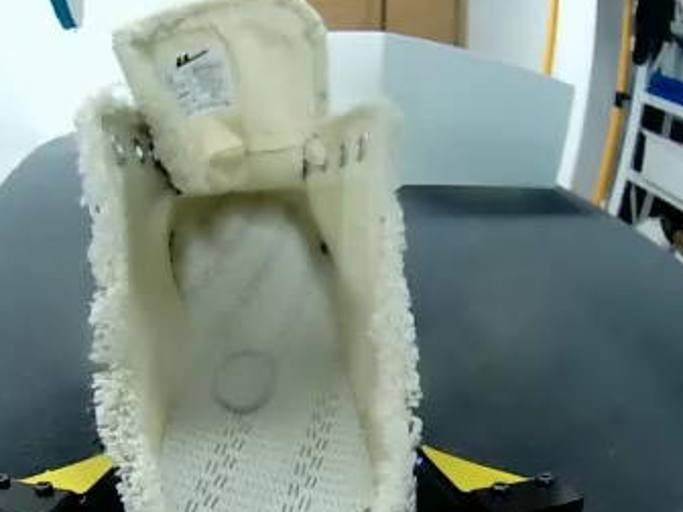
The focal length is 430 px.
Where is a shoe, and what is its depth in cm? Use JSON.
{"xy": [259, 360], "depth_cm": 15.1}
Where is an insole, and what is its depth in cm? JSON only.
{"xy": [267, 482], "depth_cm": 10.9}
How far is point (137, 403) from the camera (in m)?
0.090
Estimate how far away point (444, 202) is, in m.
0.356
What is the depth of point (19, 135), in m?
1.272
